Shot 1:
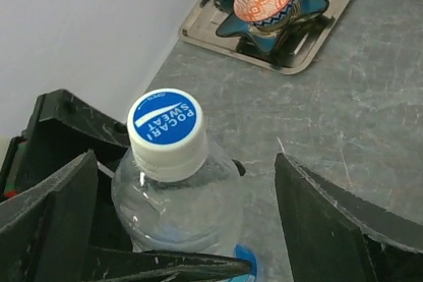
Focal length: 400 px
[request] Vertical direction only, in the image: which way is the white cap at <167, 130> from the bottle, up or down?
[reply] up
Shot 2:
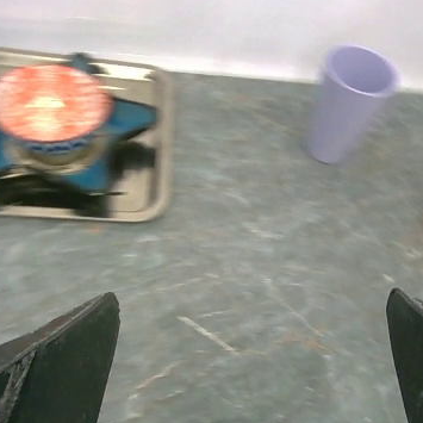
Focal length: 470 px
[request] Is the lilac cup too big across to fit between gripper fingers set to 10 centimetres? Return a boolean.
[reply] false
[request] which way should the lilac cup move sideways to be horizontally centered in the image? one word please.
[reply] left
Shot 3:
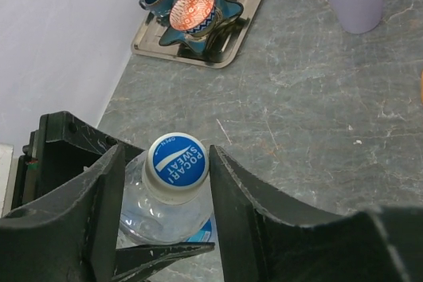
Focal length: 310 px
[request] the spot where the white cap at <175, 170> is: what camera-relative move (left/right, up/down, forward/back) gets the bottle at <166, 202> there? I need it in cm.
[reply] 0.4 centimetres to the right, 1.8 centimetres up and 1.0 centimetres back
